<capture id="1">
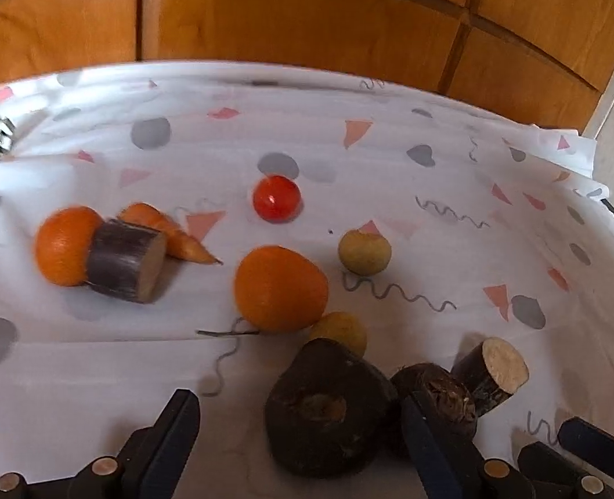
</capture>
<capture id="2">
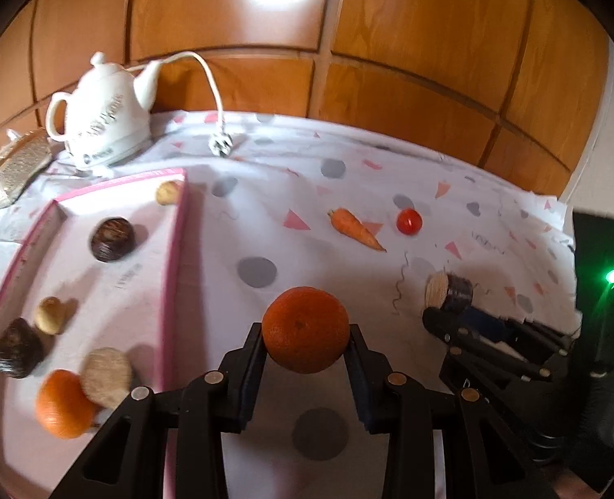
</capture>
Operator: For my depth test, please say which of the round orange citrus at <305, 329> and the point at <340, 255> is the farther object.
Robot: point at <340, 255>
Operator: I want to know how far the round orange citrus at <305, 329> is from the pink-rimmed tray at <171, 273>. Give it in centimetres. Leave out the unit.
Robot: 10
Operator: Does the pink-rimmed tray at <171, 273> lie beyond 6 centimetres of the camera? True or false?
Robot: true
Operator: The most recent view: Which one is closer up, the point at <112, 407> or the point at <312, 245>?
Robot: point at <112, 407>
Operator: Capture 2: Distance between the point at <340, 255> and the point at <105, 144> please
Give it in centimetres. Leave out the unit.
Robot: 36
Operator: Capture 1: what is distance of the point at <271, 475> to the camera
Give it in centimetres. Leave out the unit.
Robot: 11
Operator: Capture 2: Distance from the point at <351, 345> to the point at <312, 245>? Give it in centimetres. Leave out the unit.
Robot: 12
